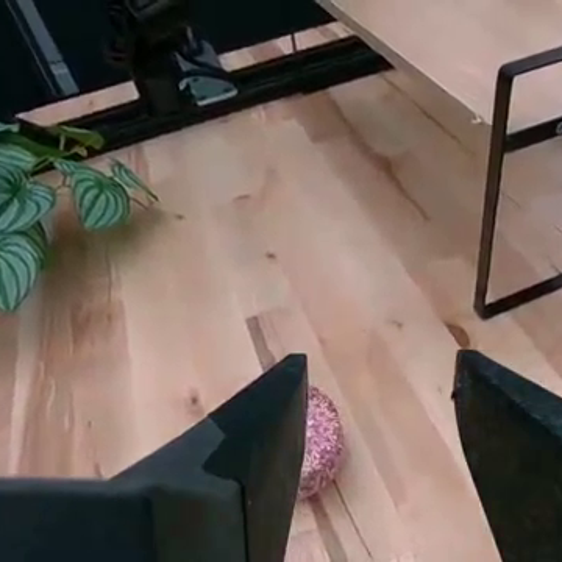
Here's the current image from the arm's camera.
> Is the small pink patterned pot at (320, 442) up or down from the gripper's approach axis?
You'd move down.
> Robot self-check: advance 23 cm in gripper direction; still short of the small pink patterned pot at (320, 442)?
No
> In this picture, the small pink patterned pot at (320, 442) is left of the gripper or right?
Left, judging by the image.
